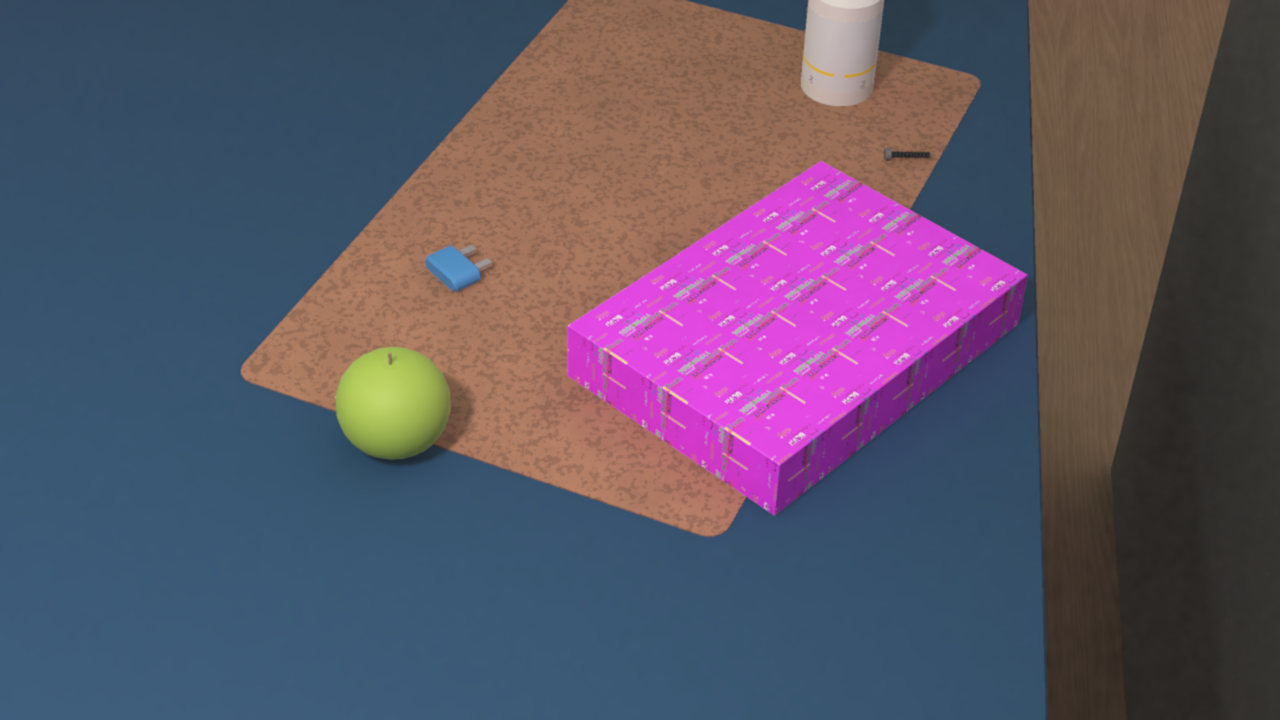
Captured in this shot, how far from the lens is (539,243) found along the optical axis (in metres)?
1.70

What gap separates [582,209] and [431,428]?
33.4 cm

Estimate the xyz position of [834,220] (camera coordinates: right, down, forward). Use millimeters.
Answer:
(157, -113, 1644)

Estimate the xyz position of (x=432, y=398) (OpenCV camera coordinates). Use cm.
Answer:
(-14.9, 2.8, 146.3)

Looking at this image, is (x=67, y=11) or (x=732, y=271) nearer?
(x=732, y=271)

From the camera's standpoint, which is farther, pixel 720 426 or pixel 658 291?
pixel 658 291

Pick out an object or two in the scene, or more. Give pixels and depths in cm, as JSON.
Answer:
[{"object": "plug", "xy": [456, 267], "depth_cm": 164.6}, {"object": "bolt", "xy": [904, 154], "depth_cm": 179.2}]

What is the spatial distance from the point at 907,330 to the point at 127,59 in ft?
2.63

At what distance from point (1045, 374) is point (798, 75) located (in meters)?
0.94

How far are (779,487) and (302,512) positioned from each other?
342 mm

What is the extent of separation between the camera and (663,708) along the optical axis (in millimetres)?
1337

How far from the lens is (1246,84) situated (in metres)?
1.98

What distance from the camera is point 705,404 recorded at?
4.847 feet

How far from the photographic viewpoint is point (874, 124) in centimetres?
183.7

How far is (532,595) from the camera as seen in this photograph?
55.41 inches

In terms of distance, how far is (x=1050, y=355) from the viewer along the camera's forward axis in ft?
8.94

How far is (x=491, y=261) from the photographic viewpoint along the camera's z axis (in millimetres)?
1662

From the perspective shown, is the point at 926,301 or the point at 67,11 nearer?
the point at 926,301
